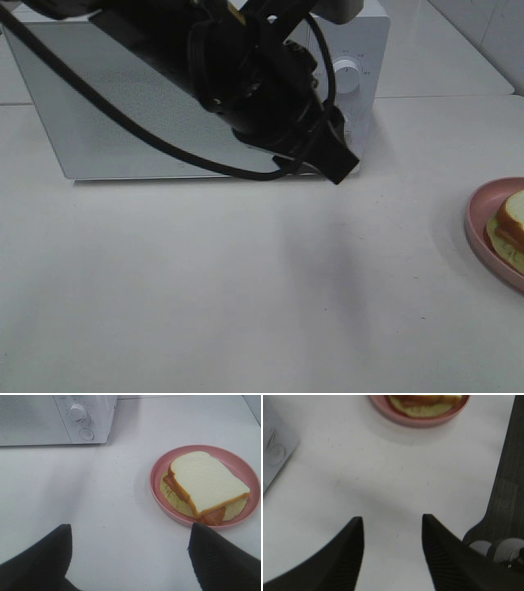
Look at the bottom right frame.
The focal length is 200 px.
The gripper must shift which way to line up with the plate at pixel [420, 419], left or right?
Right

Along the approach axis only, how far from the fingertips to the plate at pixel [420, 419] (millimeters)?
284 millimeters

